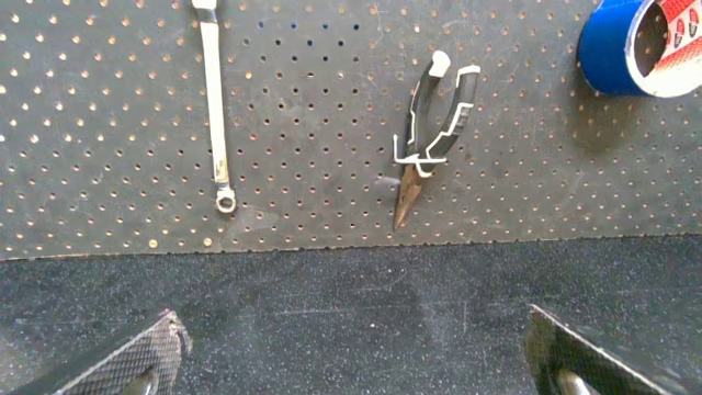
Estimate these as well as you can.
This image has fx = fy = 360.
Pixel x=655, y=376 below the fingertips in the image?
Yes.
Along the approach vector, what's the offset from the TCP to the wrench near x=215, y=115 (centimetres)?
The wrench near x=215, y=115: 22 cm.
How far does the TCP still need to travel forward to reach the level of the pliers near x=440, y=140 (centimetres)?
22 cm along the approach axis.
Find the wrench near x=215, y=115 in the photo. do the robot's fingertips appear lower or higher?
In the photo, the robot's fingertips appear lower than the wrench near x=215, y=115.
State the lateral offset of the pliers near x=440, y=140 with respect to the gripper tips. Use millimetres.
Maybe 66 mm to the right.
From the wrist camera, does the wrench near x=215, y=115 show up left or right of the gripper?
Left, no doubt.
